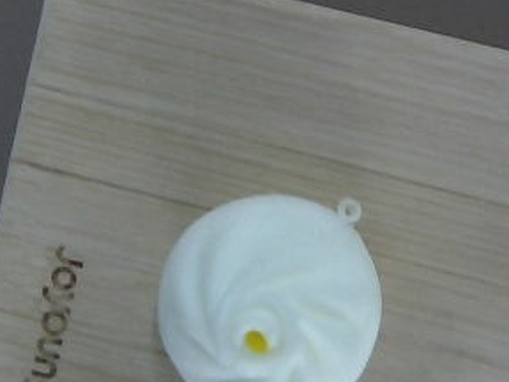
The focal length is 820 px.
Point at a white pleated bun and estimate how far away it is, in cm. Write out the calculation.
Location: (269, 308)
Edge pixels: (158, 300), (380, 315)
Span in the image = √((380 - 158)² + (315 - 300)²) = 223 px
Physical span ≈ 5.8 cm
Distance = focal length · physical span / span in the image = 820 · 5.8 / 223 = 21.3 cm
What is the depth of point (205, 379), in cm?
20.7
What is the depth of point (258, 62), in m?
0.234
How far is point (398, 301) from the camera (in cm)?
23.4
